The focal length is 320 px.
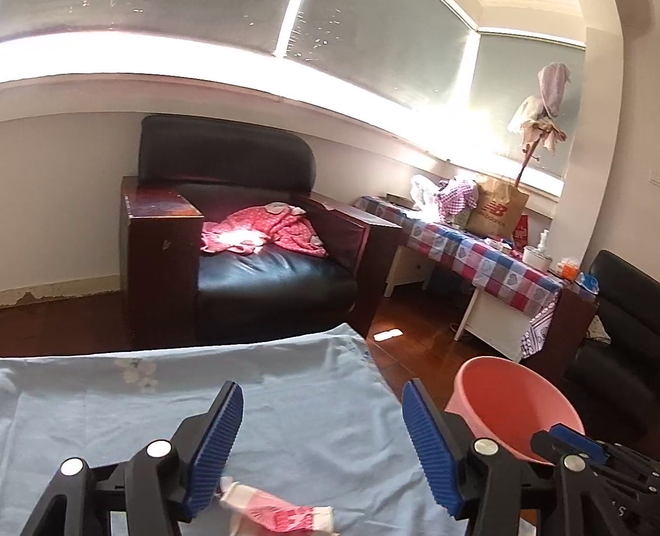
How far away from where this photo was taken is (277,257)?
3.530ft

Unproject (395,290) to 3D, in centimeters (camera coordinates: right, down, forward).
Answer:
(42.6, 14.3, 206.9)

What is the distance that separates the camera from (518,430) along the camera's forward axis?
0.417m

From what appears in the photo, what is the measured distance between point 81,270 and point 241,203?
801 millimetres

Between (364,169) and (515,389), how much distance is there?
1678 mm

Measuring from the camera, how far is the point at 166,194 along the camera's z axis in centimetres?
87.4

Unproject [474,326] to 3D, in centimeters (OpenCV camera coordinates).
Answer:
(75.8, 29.1, 153.5)

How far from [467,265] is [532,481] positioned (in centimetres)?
157.8

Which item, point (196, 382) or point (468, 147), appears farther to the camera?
point (468, 147)

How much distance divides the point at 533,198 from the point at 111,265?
245.2 cm

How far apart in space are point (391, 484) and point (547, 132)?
1.979 metres

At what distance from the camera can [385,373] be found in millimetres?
1208

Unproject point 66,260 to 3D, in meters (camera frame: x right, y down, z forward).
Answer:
(-1.150, -0.073, 1.056)

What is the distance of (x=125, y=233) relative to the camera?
0.675 meters

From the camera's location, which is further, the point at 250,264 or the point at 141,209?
the point at 250,264

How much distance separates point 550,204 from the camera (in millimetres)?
1701

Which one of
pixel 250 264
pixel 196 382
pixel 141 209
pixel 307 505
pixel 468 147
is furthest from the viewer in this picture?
pixel 468 147

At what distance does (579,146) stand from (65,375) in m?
2.335

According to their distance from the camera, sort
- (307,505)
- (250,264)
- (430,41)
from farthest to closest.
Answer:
(430,41), (250,264), (307,505)

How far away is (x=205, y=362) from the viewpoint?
1.099 ft

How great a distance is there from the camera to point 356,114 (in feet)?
5.460

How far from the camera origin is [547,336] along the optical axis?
1140mm

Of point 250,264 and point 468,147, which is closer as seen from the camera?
point 250,264
